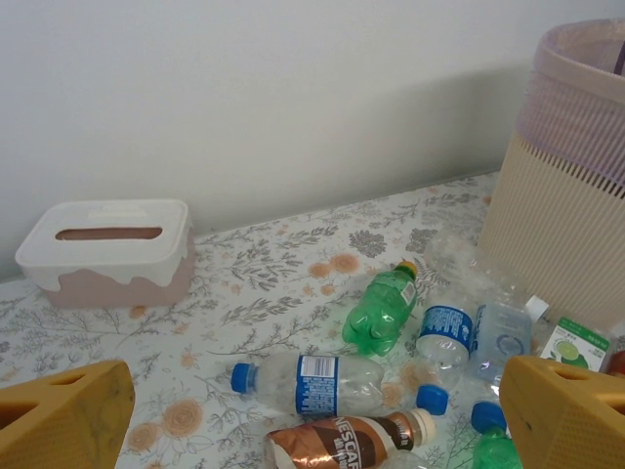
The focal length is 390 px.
Q: In inches, how far is the blue label from the fingertips along x, y and z, given camera axes x forward, y right, z down? Positive values mean it lies in that axis's positive direction from the fingertips.
A: [11.3, 0.1, 4.4]
